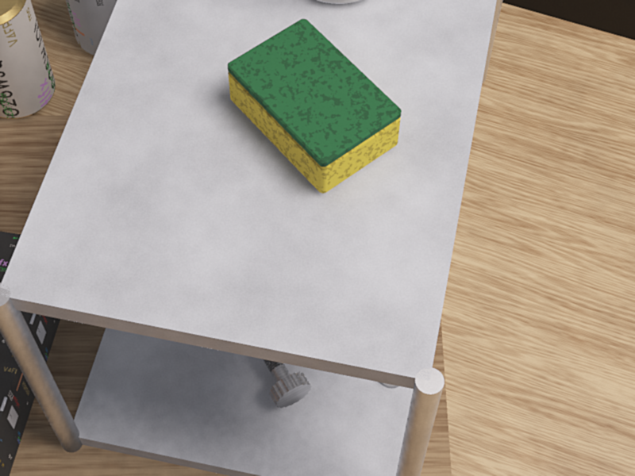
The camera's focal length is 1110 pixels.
In this photo, of the bolt near (286,385) and the sponge near (313,105), the one closer to the camera is the sponge.
The nearer to the camera, of the spot at (252,343) and the spot at (244,391), is the spot at (252,343).
The spot at (197,147) and the spot at (363,421) differ in depth, and the closer of them is the spot at (197,147).
Between the spot at (86,350) and the spot at (441,78), the more distant from the lens is the spot at (86,350).
The distance from the sponge near (313,105) to the bolt near (286,385) is 23 cm.
The distance from the camera to the spot at (513,55) is 100 cm.
Measured in 3D, the distance from the spot at (244,391) to the spot at (197,147) is 22 cm.
Taking depth into account, the spot at (86,350) and the spot at (363,421) are 22 cm apart.
